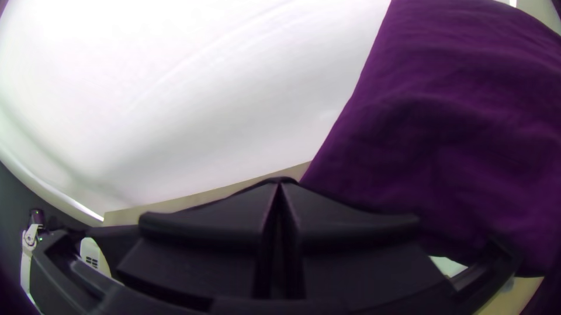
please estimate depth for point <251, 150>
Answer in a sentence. I'd say 36.4 cm.
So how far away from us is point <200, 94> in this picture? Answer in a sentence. It's about 26.7 cm away.
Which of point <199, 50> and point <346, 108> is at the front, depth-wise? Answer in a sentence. The nearer one is point <346, 108>.
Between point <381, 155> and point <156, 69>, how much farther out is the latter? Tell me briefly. Looks like 14.8 cm.
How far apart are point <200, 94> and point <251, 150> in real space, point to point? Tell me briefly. Approximately 14.5 cm.
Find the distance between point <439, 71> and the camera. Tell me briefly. 6.8 cm or so.
